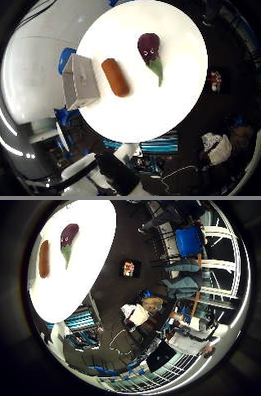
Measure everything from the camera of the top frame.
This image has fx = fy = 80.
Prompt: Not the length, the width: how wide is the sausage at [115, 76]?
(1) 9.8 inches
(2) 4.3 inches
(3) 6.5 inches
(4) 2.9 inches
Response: (4) 2.9 inches

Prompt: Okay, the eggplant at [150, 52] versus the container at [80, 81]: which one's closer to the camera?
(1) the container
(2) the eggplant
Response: (2) the eggplant

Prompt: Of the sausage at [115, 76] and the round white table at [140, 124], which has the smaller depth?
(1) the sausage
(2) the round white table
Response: (1) the sausage

